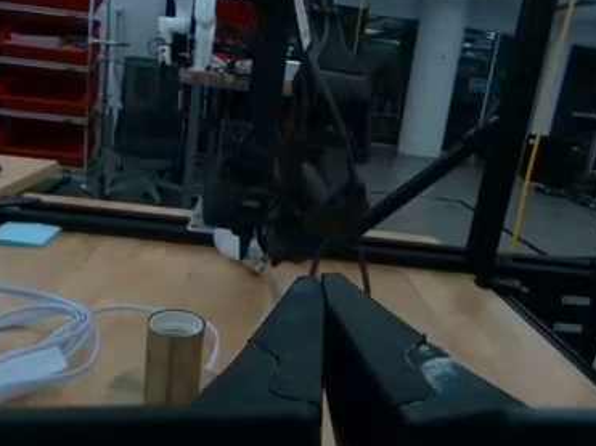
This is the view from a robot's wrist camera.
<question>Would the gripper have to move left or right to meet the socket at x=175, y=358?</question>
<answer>The socket at x=175, y=358 is positioned to the gripper's left.</answer>
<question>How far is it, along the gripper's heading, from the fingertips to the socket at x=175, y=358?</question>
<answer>The along-axis distance from the fingertips to the socket at x=175, y=358 works out to 8.6in.</answer>
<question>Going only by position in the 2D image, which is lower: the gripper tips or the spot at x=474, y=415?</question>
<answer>The spot at x=474, y=415 is lower in the 2D image.</answer>
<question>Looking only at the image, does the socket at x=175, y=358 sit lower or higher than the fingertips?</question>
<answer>In the image, the socket at x=175, y=358 appears lower than the fingertips.</answer>
